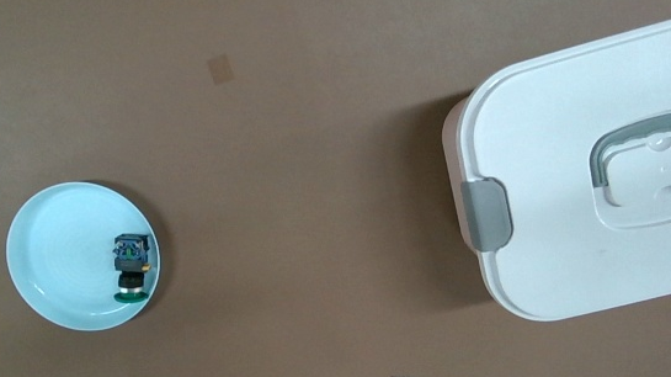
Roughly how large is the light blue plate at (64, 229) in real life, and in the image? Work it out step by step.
True span ≈ 18.0 cm
Edges: (8, 256), (159, 256)
Apparent span = 159 - 8 = 151 px
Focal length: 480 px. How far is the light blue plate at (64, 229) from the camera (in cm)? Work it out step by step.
Distance = focal length * true span / apparent span = 480 * 18.0 / 151 = 57.2 cm
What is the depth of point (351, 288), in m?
0.589
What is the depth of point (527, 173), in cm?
40.8
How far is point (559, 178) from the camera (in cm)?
40.8
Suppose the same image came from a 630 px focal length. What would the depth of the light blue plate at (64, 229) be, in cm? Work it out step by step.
Distance = focal length * true span / apparent span = 630 * 18.0 / 151 = 75.1 cm
